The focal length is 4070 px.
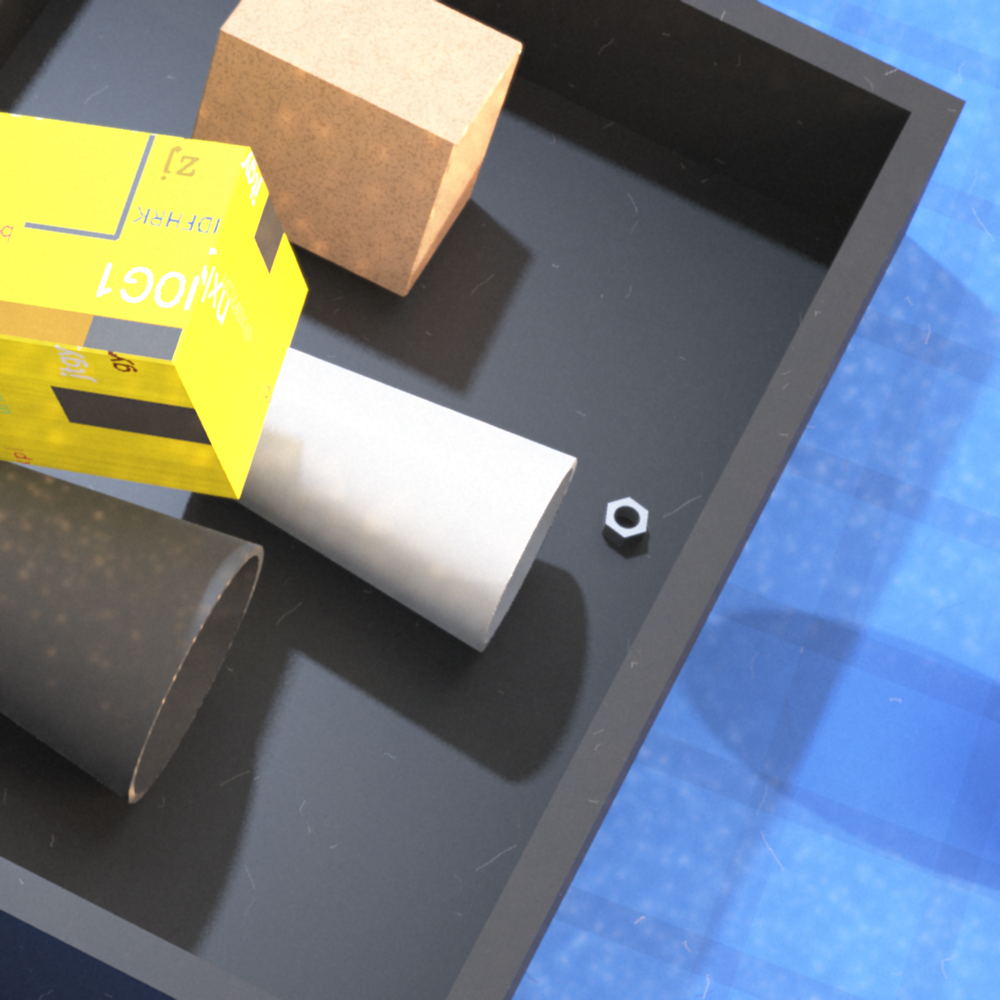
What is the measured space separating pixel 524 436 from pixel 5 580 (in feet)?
0.683

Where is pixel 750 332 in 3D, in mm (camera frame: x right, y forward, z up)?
(82, 1326, 55)

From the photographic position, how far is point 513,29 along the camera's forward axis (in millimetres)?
1346

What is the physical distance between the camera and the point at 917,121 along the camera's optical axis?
4.235 feet

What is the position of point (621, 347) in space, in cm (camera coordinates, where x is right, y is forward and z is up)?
(3.9, 131.4, 4.9)

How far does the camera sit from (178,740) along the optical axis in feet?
3.970

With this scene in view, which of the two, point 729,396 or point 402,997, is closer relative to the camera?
point 402,997

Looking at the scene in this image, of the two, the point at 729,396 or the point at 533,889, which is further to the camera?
the point at 729,396

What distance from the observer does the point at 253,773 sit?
121.2 centimetres

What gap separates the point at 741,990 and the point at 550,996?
0.058 meters

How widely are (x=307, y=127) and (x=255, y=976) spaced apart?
268 mm

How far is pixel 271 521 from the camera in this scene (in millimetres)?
1231

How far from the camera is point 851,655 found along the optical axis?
1.274 meters

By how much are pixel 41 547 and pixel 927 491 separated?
1.020 feet

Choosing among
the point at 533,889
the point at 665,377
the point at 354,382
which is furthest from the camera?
the point at 665,377

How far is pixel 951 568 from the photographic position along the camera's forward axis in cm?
129.7

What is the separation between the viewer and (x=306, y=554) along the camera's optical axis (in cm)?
125.4
